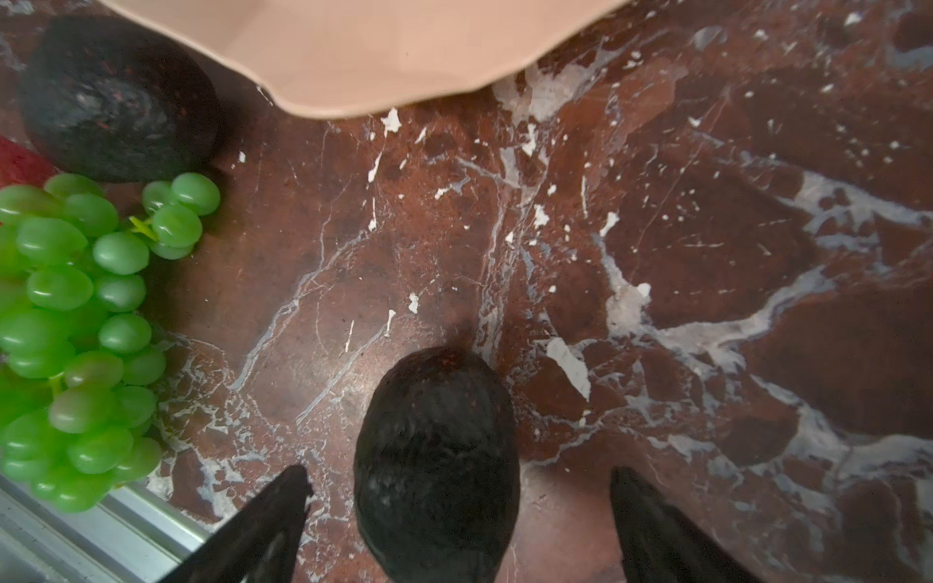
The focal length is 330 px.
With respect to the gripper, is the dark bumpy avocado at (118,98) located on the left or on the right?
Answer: Left.
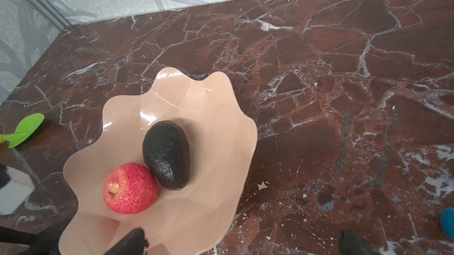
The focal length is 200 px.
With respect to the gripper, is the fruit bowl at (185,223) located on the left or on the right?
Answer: Left.
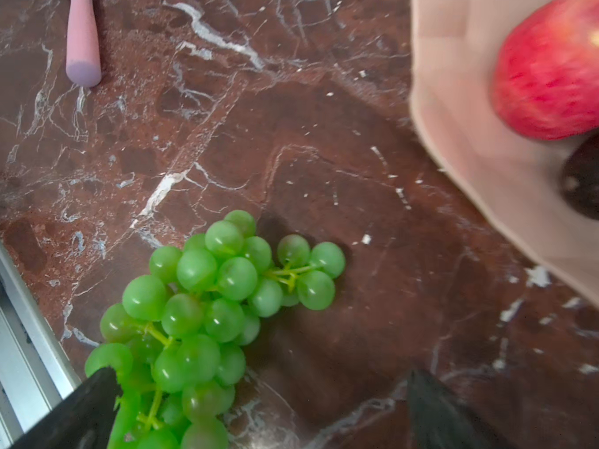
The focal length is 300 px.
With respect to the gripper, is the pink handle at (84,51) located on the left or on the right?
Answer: Left.
